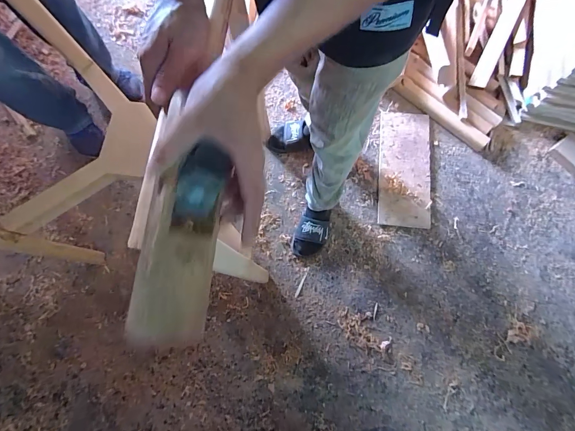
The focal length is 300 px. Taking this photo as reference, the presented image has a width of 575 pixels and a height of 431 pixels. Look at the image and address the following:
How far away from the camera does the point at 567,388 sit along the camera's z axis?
0.848m

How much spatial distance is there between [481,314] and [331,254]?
1.584ft

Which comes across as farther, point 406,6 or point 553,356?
point 553,356

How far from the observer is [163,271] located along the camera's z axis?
236 millimetres

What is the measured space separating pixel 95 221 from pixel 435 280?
43.83 inches

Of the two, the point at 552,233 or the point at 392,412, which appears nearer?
the point at 392,412

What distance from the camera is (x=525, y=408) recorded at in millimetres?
840

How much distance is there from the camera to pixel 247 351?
0.898 metres

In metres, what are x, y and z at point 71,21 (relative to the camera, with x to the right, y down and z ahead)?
(-0.544, -0.490, 0.758)

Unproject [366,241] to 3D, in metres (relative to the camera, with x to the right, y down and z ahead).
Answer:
(0.256, 0.084, 0.963)

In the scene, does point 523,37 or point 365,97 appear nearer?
point 365,97

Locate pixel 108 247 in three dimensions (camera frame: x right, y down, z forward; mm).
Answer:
(-585, 103, 990)

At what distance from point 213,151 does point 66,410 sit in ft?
3.395

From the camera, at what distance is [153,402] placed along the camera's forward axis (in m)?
0.878

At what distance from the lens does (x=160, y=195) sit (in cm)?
24.6

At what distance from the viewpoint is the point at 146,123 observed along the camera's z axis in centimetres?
80.6

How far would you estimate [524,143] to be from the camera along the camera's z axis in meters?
1.034

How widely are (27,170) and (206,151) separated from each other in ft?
3.802

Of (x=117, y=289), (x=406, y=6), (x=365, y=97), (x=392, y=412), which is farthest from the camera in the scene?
(x=117, y=289)

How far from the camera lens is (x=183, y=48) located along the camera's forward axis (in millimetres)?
290

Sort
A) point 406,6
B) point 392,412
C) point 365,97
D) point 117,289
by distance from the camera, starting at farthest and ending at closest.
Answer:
point 117,289 → point 392,412 → point 365,97 → point 406,6

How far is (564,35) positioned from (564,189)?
0.480 metres

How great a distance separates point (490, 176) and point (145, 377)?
1262 mm
